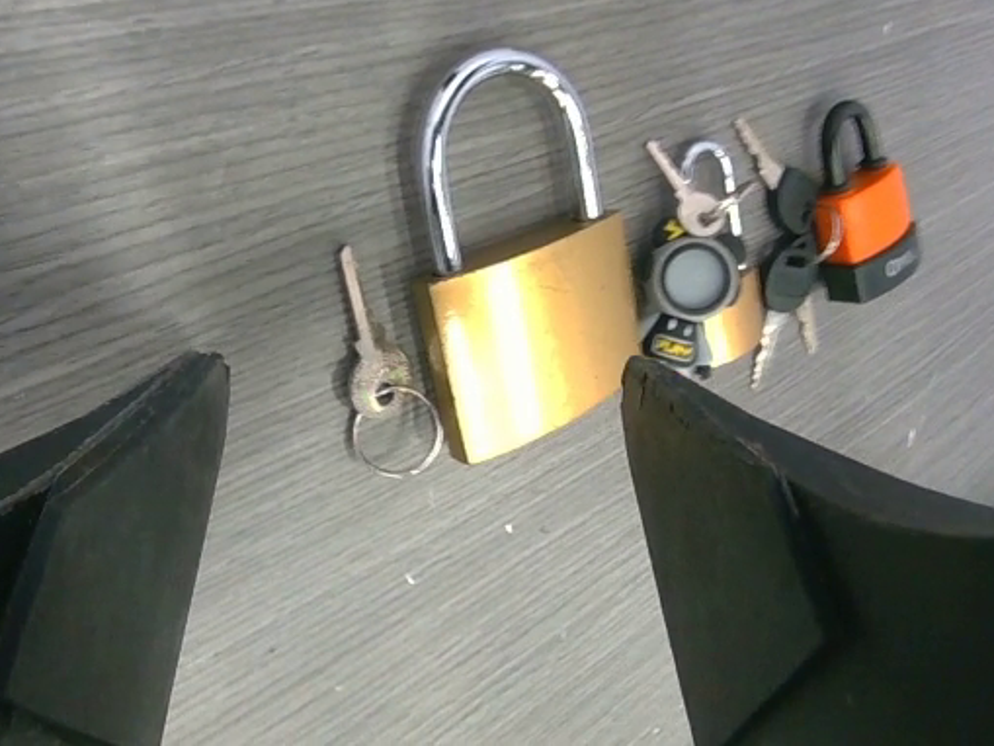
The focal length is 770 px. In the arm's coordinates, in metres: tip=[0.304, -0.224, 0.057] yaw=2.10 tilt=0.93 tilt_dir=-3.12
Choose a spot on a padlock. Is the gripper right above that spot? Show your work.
Padlock: at (530, 321)
Spot straight below the gripper: (331, 343)
Offset right in the image: about 0.047 m
Offset up in the image: about 0.004 m
Image right, in the arm's axes = (cos(yaw), sin(yaw)) = (cos(2.10), sin(2.10)) = (-0.505, 0.863)
Image up, in the arm's axes = (-sin(yaw), cos(yaw)) = (-0.863, -0.505)
Move = offset right * image right + offset up * image up = 0.047 * (-0.505, 0.863) + 0.004 * (-0.863, -0.505) = (-0.027, 0.039) m
Target = tip + move = (0.304, -0.224) + (-0.027, 0.039) = (0.277, -0.185) m
Distance to move = sqrt((-0.027)^2 + 0.039^2) = 0.047 m
Lined up (within 0.02 m)? 0.047 >= 0.02, so no
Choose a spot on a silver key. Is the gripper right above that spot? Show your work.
Silver key: at (383, 366)
Spot straight below the gripper: (331, 343)
Offset right in the image: about 0.013 m
Offset up in the image: about -0.007 m
Image right, in the arm's axes = (cos(yaw), sin(yaw)) = (cos(2.10), sin(2.10)) = (-0.505, 0.863)
Image up, in the arm's axes = (-sin(yaw), cos(yaw)) = (-0.863, -0.505)
Move = offset right * image right + offset up * image up = 0.013 * (-0.505, 0.863) + (-0.007) * (-0.863, -0.505) = (-0.001, 0.015) m
Target = tip + move = (0.304, -0.224) + (-0.001, 0.015) = (0.303, -0.209) m
Distance to move = sqrt((-0.001)^2 + 0.015^2) = 0.015 m
Lined up (within 0.02 m)? 0.015 < 0.02, so yes
